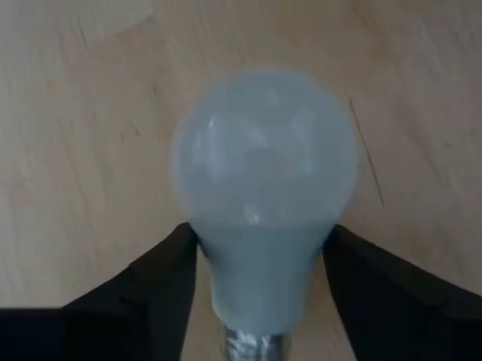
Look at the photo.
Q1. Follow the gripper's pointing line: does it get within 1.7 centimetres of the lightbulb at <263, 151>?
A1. No.

